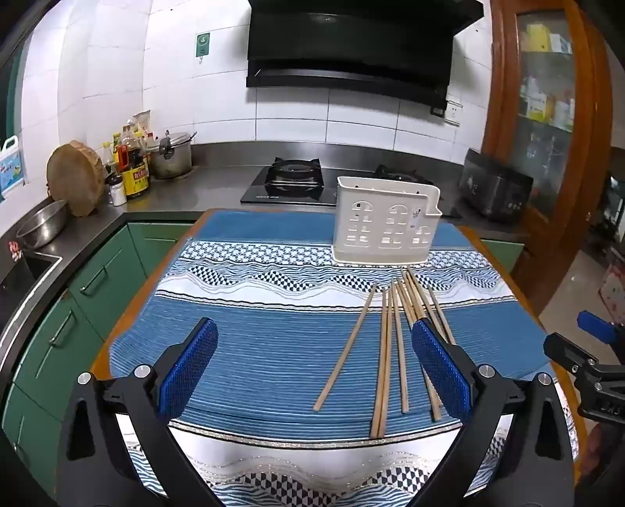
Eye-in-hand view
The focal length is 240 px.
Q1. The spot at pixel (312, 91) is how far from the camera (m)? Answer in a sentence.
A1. The spot at pixel (312, 91) lies at roughly 0.899 meters from the camera.

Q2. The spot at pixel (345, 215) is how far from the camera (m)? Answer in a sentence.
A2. The spot at pixel (345, 215) lies at roughly 0.387 meters from the camera.

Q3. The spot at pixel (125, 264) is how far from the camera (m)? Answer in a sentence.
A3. The spot at pixel (125, 264) lies at roughly 0.672 meters from the camera.

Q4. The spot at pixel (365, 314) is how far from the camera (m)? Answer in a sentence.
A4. The spot at pixel (365, 314) lies at roughly 0.332 meters from the camera.

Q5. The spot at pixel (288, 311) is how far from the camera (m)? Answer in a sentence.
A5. The spot at pixel (288, 311) lies at roughly 0.333 meters from the camera.

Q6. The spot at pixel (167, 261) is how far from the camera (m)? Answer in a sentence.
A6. The spot at pixel (167, 261) lies at roughly 0.414 meters from the camera.

